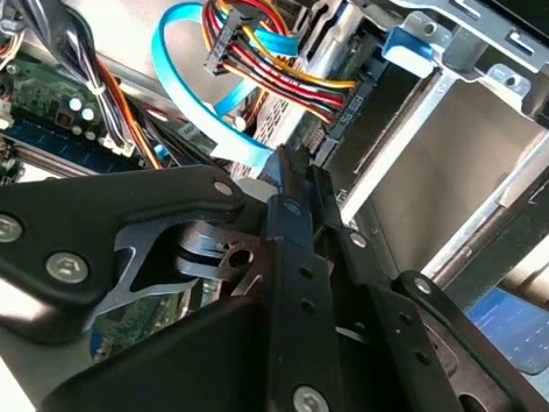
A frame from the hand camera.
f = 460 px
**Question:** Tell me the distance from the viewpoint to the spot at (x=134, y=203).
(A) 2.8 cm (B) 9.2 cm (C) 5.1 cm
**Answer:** B

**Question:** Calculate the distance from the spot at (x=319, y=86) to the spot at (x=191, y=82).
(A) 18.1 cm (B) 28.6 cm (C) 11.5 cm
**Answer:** A

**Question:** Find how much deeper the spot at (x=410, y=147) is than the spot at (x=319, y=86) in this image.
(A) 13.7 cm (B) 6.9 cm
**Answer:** A

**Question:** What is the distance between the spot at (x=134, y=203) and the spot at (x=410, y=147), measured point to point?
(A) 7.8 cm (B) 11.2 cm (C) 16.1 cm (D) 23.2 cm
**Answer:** D

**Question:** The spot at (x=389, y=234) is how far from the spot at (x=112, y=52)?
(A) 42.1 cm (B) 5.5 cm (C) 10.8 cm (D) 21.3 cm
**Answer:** D

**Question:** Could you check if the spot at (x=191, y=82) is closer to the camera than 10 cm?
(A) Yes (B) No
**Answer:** B

